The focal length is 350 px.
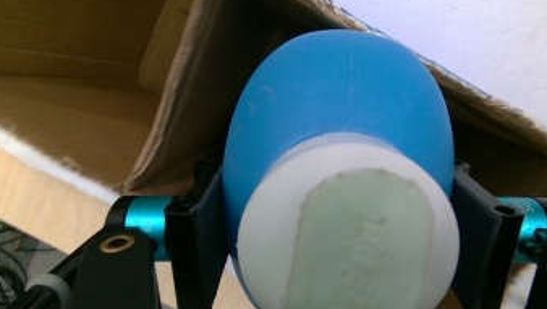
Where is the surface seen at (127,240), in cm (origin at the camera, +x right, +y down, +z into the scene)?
(-3.0, 1.8, 7.4)

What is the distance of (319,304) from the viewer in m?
0.06

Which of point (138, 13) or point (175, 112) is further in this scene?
point (138, 13)

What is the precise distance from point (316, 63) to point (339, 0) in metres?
0.21

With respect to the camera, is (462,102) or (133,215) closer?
(133,215)

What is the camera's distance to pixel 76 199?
35.6 centimetres

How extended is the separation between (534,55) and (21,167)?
0.46 metres

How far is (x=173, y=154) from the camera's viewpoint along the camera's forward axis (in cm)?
16.1

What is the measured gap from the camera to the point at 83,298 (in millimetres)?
59

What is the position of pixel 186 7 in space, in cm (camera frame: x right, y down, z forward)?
(-6.7, -11.6, 28.4)

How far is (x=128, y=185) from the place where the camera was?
0.450ft

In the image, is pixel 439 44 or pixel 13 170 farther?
pixel 13 170

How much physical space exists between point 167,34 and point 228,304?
0.26 meters

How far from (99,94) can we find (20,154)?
176mm

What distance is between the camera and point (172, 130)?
0.474ft

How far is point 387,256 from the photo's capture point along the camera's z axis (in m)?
0.06

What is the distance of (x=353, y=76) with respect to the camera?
0.269ft
